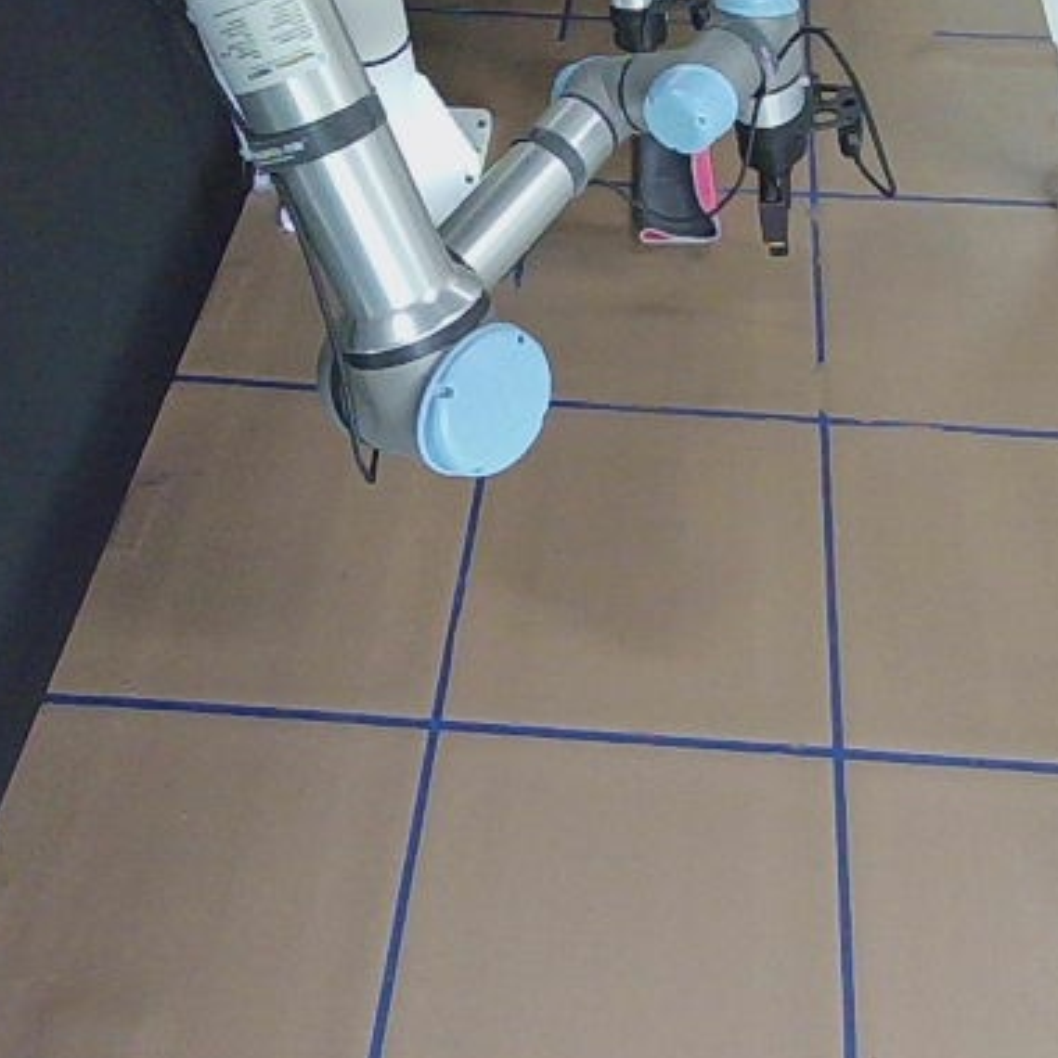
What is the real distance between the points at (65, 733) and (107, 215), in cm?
61.1
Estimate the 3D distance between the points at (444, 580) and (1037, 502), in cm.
67.6
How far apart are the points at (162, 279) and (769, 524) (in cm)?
90.4
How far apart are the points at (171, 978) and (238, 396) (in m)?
0.641
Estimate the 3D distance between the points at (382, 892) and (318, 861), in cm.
6.8
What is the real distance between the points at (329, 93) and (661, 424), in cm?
66.0
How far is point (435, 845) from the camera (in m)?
0.959
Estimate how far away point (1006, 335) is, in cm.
131.6
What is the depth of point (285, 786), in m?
0.987
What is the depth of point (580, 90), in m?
1.005
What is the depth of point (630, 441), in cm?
122.4
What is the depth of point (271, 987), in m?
0.891
